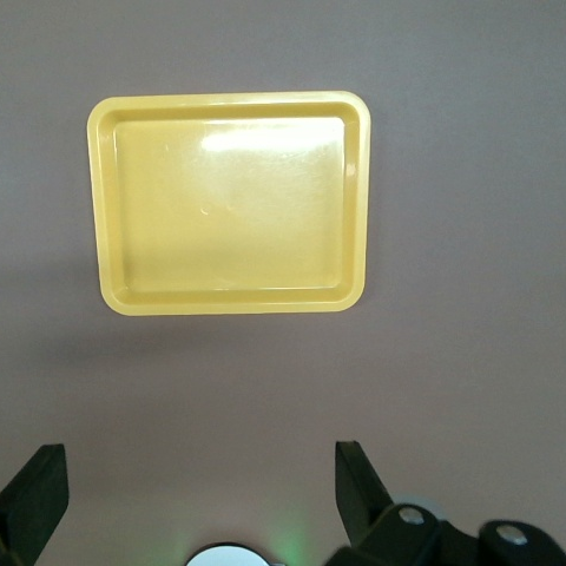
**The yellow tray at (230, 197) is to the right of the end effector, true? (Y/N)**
Y

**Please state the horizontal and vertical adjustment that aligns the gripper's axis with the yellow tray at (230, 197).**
Move the gripper 0.5in to the right and 4.8in up.

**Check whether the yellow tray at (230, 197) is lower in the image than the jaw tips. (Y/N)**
N.

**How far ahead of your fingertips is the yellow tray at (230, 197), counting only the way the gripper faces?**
16.8in in the pointing direction.

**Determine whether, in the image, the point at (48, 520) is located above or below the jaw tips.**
The point at (48, 520) appears below the jaw tips in the image.

